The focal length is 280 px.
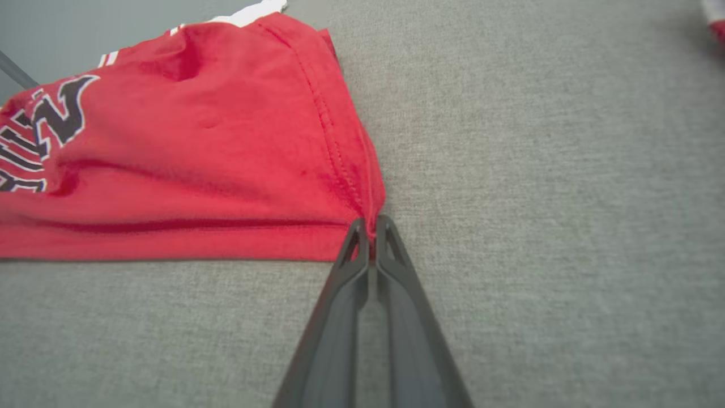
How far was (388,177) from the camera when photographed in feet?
0.393

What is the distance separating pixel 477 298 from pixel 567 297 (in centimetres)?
2.7

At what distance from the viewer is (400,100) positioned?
144 millimetres

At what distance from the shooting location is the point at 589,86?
124 mm

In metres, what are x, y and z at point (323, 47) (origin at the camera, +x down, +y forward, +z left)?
(-0.089, 0.159, 0.022)

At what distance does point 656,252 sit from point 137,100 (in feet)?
0.797

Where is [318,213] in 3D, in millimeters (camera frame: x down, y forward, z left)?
(5, 114, 17)

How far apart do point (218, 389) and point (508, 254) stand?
11.1 cm

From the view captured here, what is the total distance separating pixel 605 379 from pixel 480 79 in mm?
130

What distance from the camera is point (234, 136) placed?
140mm

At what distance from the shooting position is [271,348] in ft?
0.318

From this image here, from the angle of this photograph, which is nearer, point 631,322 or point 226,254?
point 631,322

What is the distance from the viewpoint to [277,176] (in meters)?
0.126

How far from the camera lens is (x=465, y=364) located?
0.082 m

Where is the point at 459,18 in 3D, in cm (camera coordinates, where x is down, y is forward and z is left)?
(-12.1, 18.0, -6.5)

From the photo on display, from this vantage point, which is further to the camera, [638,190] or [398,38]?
[398,38]

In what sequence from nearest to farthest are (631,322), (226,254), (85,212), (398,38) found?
1. (631,322)
2. (226,254)
3. (85,212)
4. (398,38)

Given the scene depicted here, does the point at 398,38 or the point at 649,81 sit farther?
the point at 398,38

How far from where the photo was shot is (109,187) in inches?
5.69

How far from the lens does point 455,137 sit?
124 millimetres

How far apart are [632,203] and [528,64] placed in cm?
8.5

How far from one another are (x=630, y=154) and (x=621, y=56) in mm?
65

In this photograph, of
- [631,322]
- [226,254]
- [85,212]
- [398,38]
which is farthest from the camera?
[398,38]
